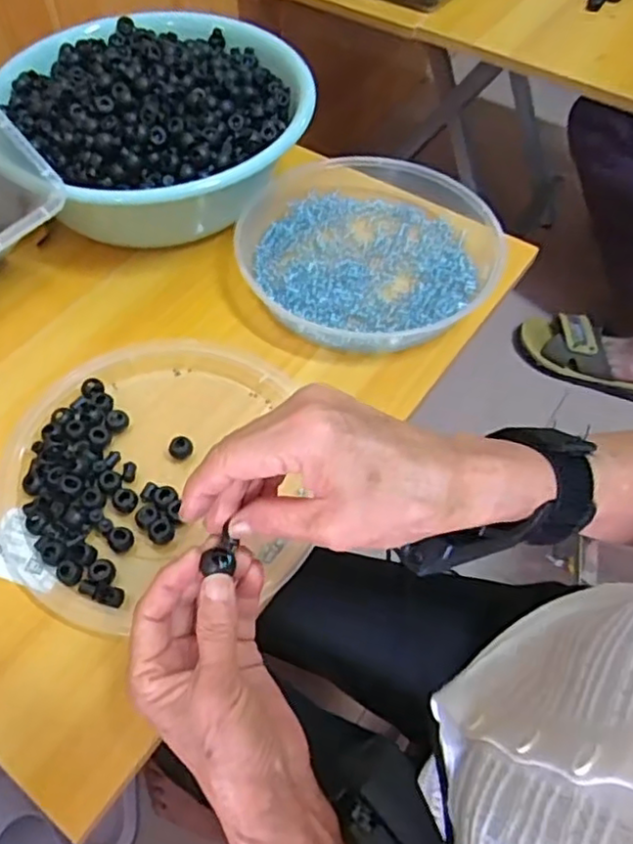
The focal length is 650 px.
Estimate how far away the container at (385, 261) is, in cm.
59.5
